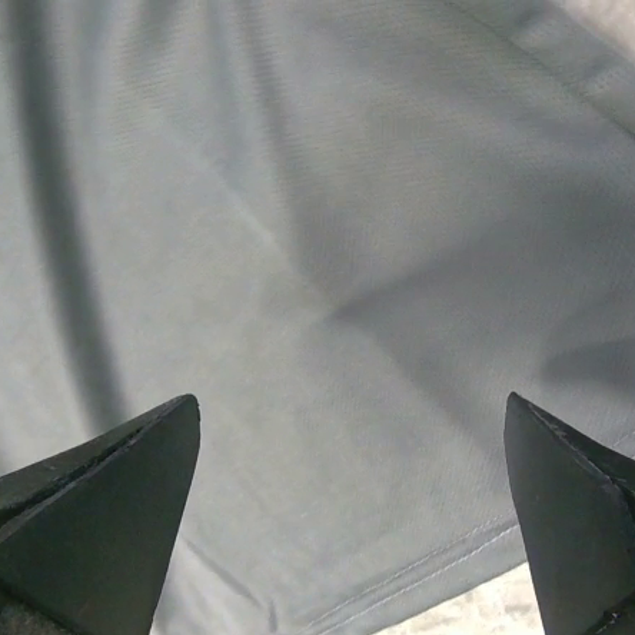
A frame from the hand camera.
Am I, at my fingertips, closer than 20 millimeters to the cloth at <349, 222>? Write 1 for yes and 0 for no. 0
